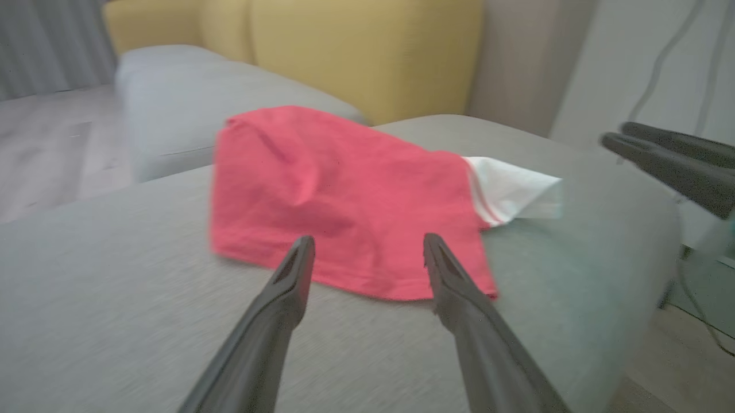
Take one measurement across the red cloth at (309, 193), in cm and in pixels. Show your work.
True span: about 24.0 cm
Opposite edges: (214, 166), (481, 243)
Span in the image = sqrt((481 - 214)^2 + (243 - 166)^2) = 278 px
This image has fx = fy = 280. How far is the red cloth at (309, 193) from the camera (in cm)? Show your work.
Distance = focal length * true span / span in the image = 280 * 24.0 / 278 = 24.2 cm
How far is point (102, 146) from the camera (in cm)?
141.6
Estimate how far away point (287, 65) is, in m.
1.19
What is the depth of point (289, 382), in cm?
17.1
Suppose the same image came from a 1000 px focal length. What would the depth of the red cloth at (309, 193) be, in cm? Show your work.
Distance = focal length * true span / span in the image = 1000 * 24.0 / 278 = 86.3 cm
